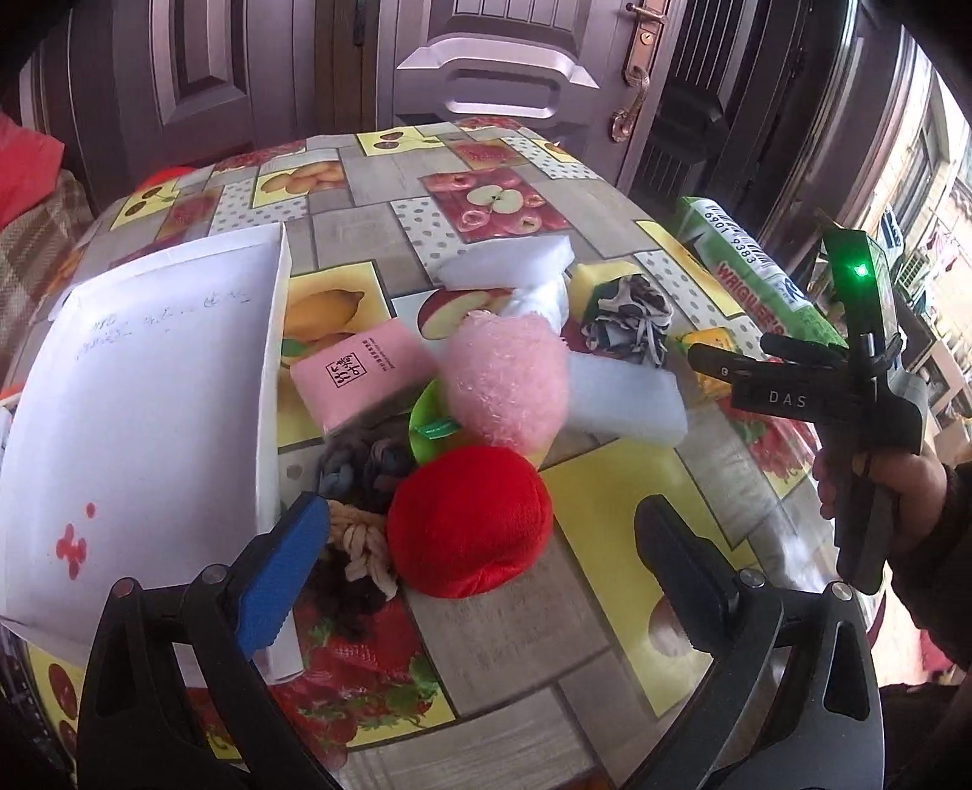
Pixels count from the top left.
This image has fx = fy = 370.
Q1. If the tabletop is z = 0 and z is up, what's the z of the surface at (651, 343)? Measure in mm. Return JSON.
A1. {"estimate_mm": 27}

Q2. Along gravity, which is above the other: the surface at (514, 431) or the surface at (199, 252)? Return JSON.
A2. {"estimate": "surface at (514, 431)"}

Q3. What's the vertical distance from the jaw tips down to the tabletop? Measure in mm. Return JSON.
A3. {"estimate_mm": 57}

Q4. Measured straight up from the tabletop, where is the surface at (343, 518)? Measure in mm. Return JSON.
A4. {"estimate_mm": 34}

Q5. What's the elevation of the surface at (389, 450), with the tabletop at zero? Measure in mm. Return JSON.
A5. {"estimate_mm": 38}

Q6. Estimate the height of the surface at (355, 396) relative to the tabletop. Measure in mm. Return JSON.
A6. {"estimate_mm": 28}

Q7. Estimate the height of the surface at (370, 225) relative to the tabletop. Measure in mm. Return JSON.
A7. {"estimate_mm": 0}

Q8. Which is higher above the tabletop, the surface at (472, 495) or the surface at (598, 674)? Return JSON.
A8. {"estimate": "surface at (472, 495)"}

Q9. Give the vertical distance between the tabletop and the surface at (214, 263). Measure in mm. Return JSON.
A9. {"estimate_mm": 19}

